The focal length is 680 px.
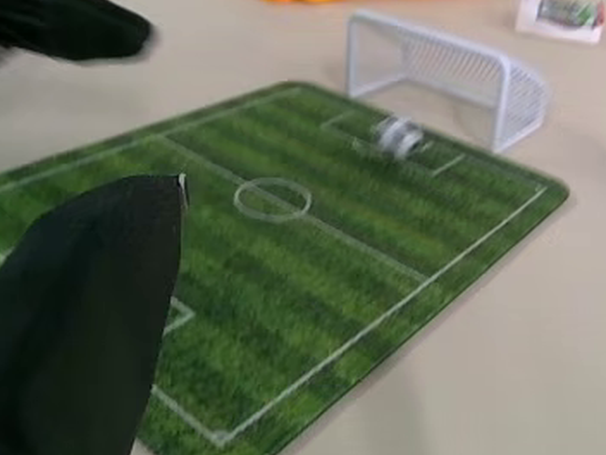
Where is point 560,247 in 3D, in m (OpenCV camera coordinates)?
(0.113, 0.009, 0.290)

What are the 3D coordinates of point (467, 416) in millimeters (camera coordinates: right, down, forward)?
(51, 57, 211)

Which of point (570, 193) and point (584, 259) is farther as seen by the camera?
point (570, 193)

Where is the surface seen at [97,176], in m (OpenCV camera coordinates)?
(-0.094, -0.025, 0.330)

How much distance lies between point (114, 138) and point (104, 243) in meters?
0.301

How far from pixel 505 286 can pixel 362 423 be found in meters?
0.089

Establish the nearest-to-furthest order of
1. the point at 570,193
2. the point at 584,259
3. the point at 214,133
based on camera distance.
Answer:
the point at 584,259 < the point at 570,193 < the point at 214,133

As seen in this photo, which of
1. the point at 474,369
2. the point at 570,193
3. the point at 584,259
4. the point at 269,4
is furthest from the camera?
the point at 269,4

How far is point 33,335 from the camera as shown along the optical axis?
66mm

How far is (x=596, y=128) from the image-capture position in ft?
1.314

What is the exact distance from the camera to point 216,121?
1.267 feet

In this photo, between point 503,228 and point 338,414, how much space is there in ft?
0.429

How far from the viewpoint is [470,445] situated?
202mm

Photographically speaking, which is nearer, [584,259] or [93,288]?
[93,288]

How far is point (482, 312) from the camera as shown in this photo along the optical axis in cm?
25.2

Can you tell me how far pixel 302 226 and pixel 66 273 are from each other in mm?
230

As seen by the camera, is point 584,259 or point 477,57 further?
point 477,57

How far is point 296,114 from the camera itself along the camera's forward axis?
40.0cm

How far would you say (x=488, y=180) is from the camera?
1.117ft

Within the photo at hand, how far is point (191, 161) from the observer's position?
1.138 feet

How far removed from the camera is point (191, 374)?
0.743 ft

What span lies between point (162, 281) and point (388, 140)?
27.8 centimetres

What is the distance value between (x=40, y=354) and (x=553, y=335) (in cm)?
21.0
